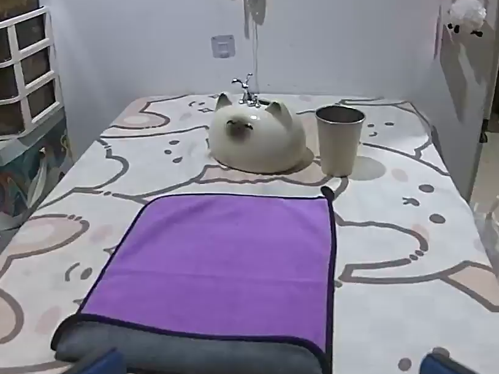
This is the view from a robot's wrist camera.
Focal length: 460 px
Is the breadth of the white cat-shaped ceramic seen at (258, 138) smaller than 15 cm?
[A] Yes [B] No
A
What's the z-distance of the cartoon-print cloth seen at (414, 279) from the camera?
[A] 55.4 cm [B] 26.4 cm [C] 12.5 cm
A
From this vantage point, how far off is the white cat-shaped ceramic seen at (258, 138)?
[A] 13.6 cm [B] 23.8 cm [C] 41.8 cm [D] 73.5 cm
D
